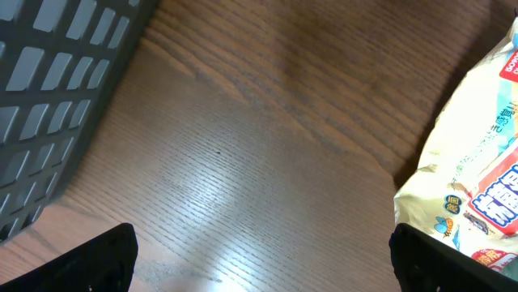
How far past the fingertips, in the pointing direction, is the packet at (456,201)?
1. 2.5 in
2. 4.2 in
2
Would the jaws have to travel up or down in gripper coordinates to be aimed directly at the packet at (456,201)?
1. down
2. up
1
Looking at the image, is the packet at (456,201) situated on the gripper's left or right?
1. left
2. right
2
